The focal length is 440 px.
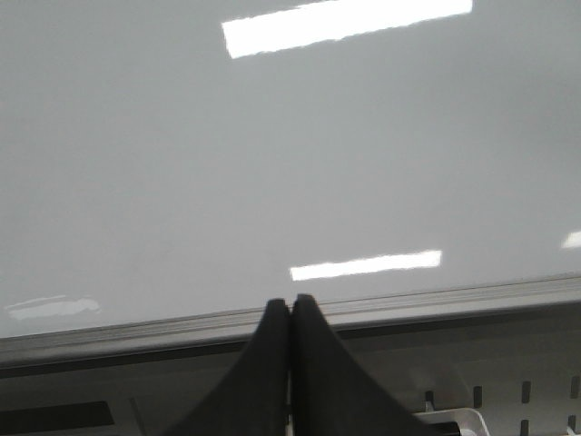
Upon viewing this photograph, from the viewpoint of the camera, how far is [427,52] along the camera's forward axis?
32.8cm

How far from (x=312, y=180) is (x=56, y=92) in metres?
0.22

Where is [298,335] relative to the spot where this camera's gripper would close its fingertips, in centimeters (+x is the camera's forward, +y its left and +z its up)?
(-2.5, 0.0, 0.5)

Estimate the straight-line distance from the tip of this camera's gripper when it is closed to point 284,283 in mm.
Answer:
201

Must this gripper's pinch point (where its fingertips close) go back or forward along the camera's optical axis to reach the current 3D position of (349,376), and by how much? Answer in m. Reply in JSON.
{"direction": "back", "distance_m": 0.040}

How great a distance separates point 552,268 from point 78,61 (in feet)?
1.27

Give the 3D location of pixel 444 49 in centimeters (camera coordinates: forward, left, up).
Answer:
(32.6, -10.9, 11.6)

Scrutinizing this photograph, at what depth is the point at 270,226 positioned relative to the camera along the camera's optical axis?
0.32 metres

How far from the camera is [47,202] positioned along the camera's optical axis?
347mm

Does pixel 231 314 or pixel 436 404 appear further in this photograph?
pixel 436 404

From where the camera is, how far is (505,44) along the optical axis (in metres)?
0.32

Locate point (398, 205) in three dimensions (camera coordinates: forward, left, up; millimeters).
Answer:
(316, -75, 2)

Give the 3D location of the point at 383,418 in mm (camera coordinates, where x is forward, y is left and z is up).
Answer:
(65, -13, -30)

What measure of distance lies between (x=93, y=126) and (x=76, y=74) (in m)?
0.05

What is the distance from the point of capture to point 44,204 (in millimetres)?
347

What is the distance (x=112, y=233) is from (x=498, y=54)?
1.024ft

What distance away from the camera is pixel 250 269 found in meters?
0.32

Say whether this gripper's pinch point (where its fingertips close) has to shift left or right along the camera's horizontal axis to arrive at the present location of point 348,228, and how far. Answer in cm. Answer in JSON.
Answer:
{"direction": "right", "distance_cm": 3.8}

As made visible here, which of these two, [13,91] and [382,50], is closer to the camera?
[382,50]

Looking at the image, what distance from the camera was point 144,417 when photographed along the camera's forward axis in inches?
15.28

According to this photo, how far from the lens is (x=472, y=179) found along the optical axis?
1.028ft

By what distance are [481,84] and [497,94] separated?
0.044ft

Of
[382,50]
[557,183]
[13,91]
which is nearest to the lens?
[557,183]

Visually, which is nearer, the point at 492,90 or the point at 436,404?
the point at 492,90

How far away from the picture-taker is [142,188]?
340 millimetres

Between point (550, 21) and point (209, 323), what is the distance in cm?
32.4

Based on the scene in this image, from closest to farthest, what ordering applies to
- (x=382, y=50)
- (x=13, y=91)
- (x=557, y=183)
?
(x=557, y=183) < (x=382, y=50) < (x=13, y=91)
